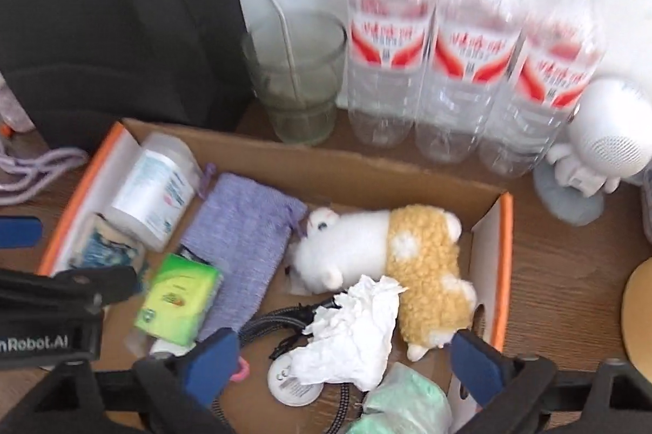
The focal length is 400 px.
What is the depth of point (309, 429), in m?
0.267
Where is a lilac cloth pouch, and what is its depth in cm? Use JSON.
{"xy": [241, 229], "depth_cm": 32.5}
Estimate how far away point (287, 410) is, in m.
0.273
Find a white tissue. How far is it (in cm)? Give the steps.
Position in the image: (351, 344)
Endpoints: (333, 383), (354, 284)
Size in pixels = sqrt((354 - 333)^2 + (383 - 284)^2) = 101 px
Real size: about 6.7 cm
Distance from the camera = focal length * real size / size in pixels = 400 * 6.7 / 101 = 26.5 cm
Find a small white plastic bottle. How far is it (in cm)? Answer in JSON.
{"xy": [150, 203], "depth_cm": 28.4}
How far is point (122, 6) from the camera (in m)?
0.202
